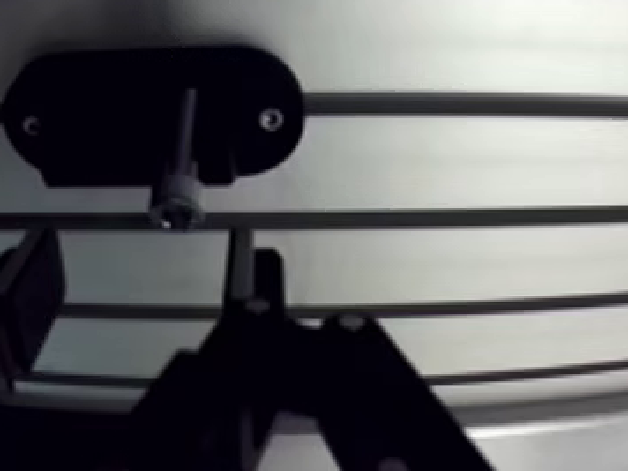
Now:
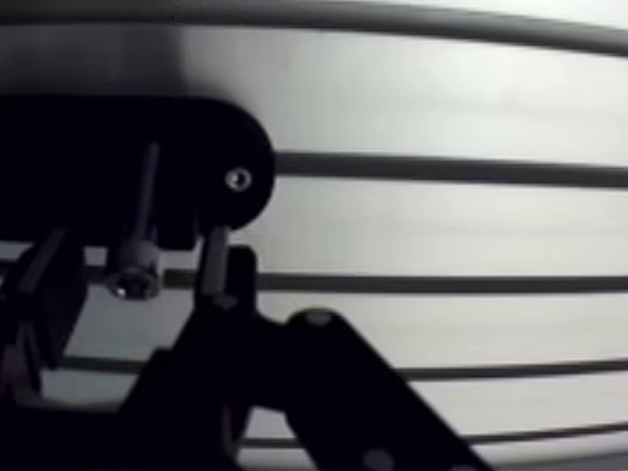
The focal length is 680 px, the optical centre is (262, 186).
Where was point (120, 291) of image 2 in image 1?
[165, 224]
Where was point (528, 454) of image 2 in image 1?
[562, 388]
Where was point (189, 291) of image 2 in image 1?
[230, 233]
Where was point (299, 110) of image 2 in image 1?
[324, 53]
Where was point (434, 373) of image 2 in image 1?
[467, 306]
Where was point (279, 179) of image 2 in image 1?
[309, 118]
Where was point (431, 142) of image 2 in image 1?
[450, 78]
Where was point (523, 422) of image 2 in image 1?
[555, 355]
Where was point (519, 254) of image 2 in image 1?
[541, 185]
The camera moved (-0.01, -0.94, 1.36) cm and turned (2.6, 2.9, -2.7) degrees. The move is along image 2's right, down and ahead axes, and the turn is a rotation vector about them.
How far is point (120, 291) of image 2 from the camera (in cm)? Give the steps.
Match in image 1: (165, 224)
Lens distortion: small
With the camera's turn undone = (165, 224) rotated by (-2.6, -2.9, 2.7) degrees = (127, 250)
Shift in y = 250 - 291 = -41 px
Pixels from centre = 250 - 186 = 64 px
Depth = (focal length × move down - pixels from centre × move ahead) / shift = (680 × (-0.94) - 64 × 1.36) / (-41) = (-639.2 - 87.04) / (-41) = -726.24 / (-41) = 17.7 cm
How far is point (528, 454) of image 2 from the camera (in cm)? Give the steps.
Match in image 1: (562, 388)
Lens distortion: too large to triangulate
Depth ≈ 30.8 cm
